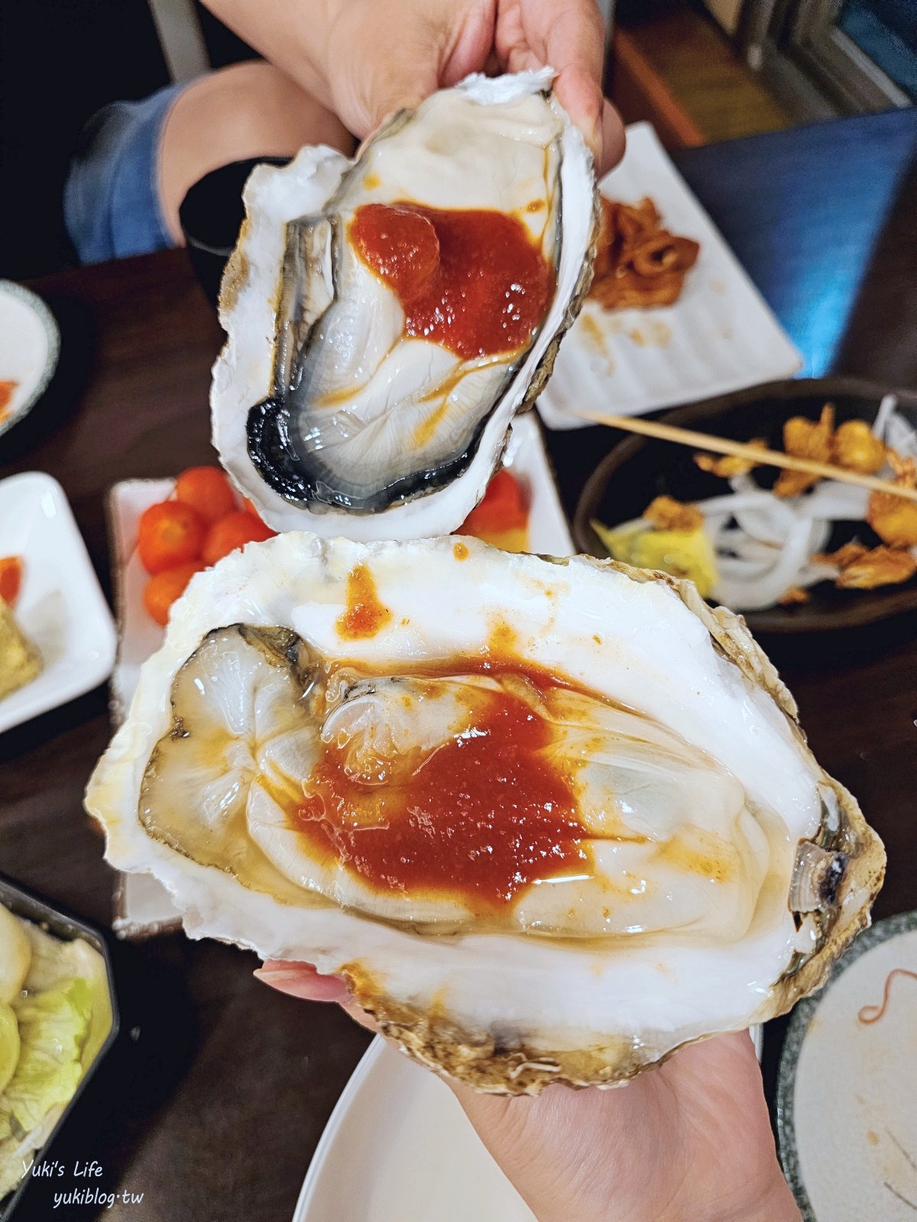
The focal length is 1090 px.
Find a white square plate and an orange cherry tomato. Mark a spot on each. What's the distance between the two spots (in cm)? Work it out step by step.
White square plate: pixel (668, 334), depth ~ 46.7 cm
Orange cherry tomato: pixel (170, 535), depth ~ 39.1 cm
Offset across the image ~ 21.3 cm
Depth offset = 46.7 - 39.1 = 7.6 cm
Total distance = sqrt(offset across the image**2 + depth offset**2) = sqrt(21.3**2 + 7.6**2) = 22.6 cm
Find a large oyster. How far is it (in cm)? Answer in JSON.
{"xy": [490, 803], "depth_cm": 25.9}
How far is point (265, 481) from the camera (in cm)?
29.6
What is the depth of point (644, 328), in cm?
47.0
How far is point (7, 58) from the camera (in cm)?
54.3
